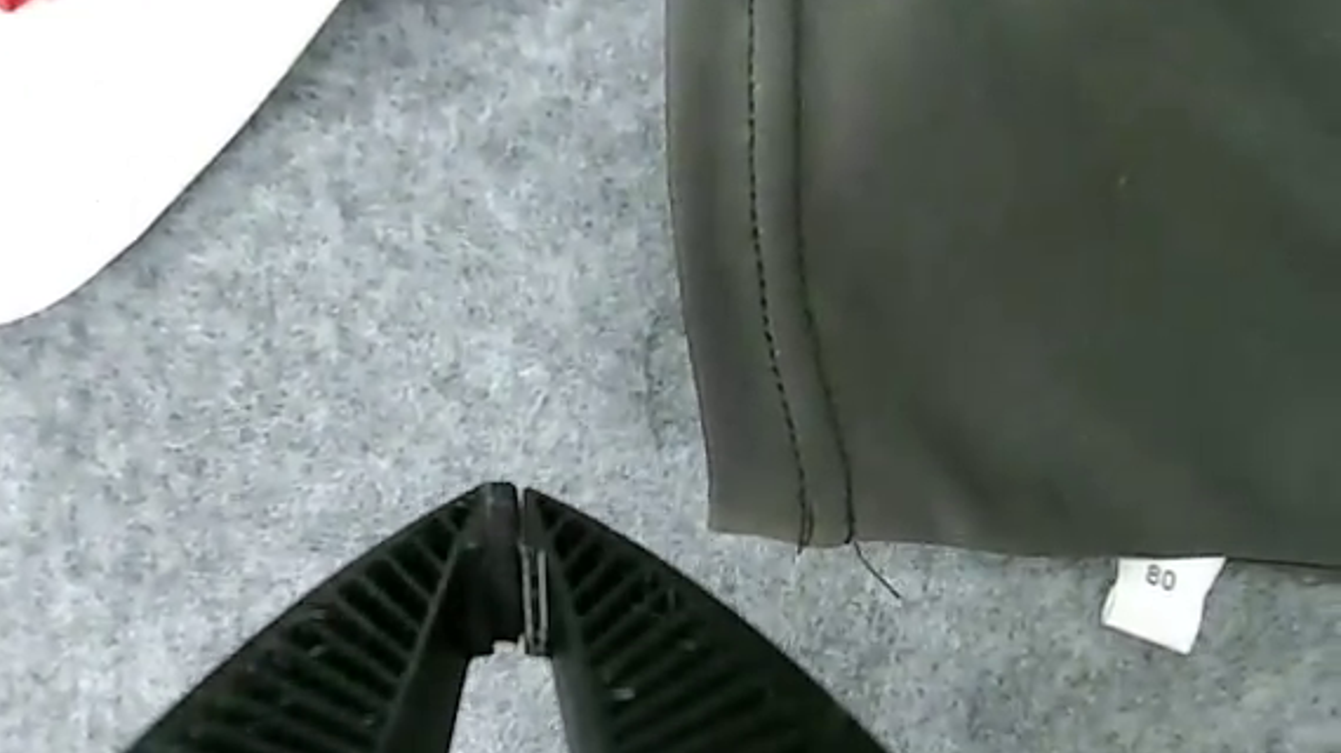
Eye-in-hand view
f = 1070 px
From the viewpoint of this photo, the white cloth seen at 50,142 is 0.15 metres away.
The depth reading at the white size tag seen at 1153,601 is 0.17 metres.
